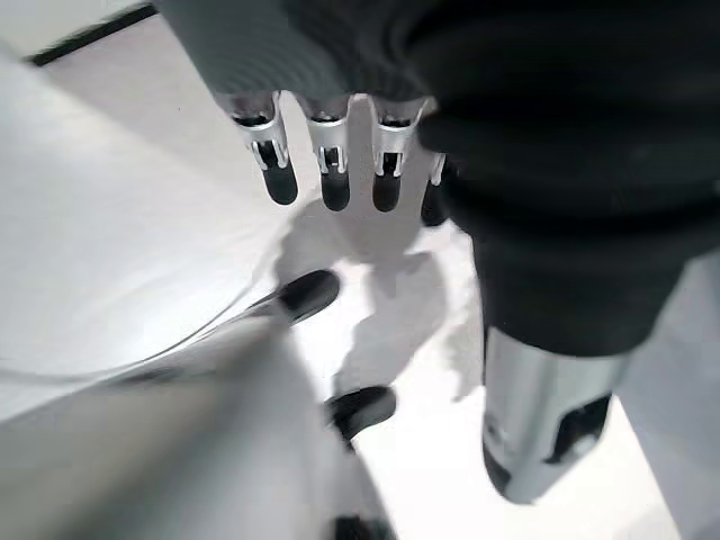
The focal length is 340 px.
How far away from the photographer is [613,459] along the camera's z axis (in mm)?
807

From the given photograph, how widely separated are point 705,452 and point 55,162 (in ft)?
5.002

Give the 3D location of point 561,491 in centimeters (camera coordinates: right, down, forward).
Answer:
(47.2, 43.9, 79.3)

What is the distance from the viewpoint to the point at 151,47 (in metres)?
0.612

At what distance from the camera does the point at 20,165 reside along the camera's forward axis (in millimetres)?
607

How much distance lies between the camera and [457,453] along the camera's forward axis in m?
0.750

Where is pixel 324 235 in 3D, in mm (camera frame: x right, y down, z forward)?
(-57, -122, 683)

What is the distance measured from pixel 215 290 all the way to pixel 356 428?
1.202ft

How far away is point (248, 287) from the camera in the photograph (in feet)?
2.182

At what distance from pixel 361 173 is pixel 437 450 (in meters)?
0.596

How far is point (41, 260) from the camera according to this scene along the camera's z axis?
2.013 ft

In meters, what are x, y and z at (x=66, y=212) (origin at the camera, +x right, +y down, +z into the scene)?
(-0.502, -0.149, 0.619)

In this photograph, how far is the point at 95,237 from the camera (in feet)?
2.052

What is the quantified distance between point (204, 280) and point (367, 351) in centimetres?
34.4

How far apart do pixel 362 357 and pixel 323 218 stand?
0.290 m

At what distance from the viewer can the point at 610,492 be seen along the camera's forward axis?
81.3 cm

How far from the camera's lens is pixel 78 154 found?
0.616m

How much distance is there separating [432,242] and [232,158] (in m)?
0.419
